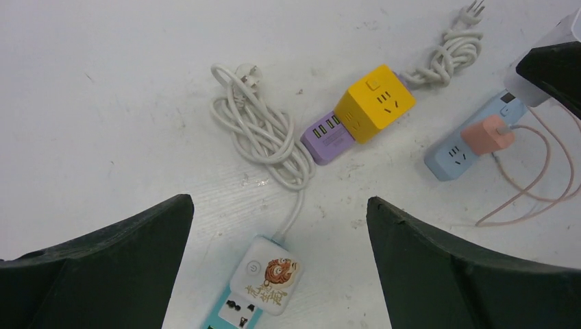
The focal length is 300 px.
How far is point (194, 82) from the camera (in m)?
0.392
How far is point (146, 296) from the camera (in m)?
0.103
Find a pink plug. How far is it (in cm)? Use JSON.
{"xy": [487, 136], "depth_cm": 36.1}
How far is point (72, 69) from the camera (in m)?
0.374
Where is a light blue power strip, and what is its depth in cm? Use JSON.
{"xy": [451, 157], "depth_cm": 39.2}
